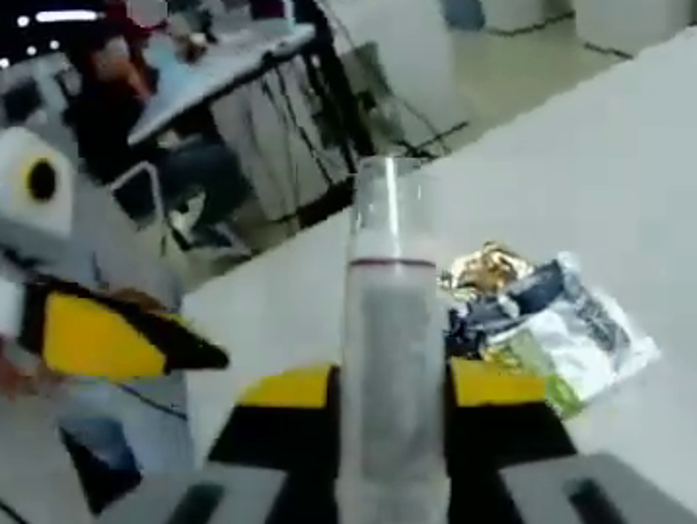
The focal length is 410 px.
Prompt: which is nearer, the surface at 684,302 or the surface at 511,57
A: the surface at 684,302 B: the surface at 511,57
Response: A

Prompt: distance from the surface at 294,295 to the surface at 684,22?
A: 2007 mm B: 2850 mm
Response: B

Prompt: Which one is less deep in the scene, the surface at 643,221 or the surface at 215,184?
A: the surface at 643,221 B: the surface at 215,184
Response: A

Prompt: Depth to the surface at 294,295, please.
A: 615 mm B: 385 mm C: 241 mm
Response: B

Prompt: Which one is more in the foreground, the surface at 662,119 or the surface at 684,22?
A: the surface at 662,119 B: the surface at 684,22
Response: A

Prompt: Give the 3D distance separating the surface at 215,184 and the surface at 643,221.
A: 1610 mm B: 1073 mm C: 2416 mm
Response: A

